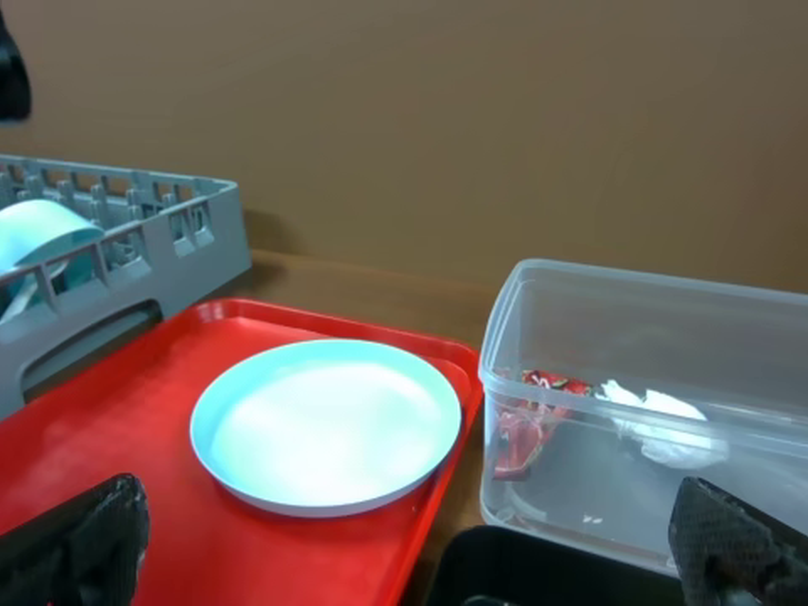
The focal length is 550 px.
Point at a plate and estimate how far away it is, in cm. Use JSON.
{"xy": [325, 421], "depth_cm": 39.6}
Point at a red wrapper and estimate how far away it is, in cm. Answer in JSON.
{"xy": [527, 421], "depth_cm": 28.2}
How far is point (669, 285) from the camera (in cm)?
39.4
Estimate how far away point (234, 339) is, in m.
0.50
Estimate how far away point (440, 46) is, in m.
0.55
